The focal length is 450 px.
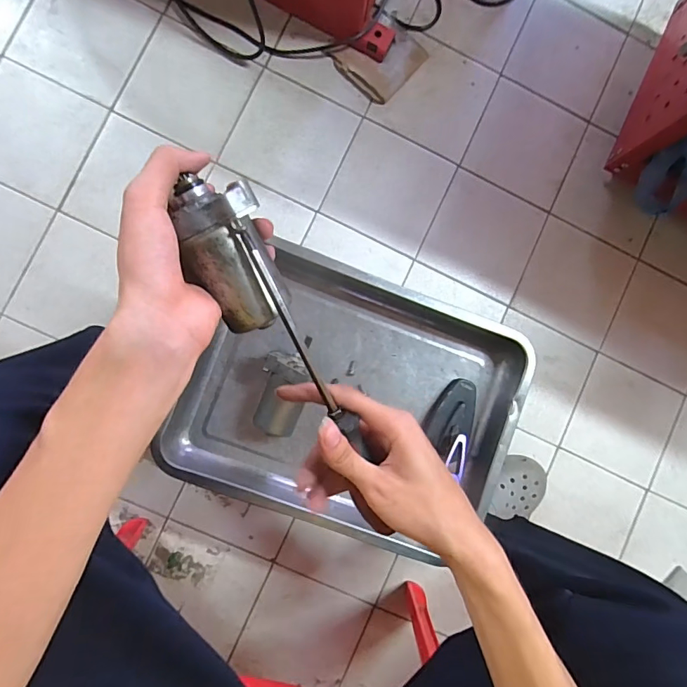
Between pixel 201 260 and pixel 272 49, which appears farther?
pixel 272 49

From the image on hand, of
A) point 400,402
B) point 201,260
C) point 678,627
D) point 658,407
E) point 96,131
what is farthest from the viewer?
point 658,407

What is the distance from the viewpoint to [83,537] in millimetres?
251

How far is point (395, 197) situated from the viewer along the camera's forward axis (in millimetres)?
850

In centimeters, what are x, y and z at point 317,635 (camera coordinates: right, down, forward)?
(-4.6, 52.7, 81.2)

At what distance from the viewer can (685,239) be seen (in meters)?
0.88

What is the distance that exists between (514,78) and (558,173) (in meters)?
0.21

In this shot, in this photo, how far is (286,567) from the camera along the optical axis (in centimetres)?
80.7

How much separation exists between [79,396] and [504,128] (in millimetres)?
907

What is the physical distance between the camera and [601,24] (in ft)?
3.01

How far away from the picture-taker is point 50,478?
0.751 ft

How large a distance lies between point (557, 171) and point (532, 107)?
0.14 meters

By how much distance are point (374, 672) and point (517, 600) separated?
698 millimetres

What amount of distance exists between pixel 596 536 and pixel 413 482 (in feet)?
2.55

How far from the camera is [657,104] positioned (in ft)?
2.44

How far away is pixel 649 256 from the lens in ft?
3.01

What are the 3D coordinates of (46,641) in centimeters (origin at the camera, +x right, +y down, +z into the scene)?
(-16.8, 16.8, 25.4)

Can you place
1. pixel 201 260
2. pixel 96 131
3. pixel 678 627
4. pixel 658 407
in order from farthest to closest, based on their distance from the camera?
pixel 658 407 → pixel 96 131 → pixel 678 627 → pixel 201 260

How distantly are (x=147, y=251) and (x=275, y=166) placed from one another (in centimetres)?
65.0

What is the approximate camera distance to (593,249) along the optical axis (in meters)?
0.88

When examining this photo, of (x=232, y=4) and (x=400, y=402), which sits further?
(x=232, y=4)

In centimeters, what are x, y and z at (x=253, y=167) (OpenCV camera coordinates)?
(-16.5, -32.5, 83.0)

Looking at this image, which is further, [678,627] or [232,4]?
[232,4]
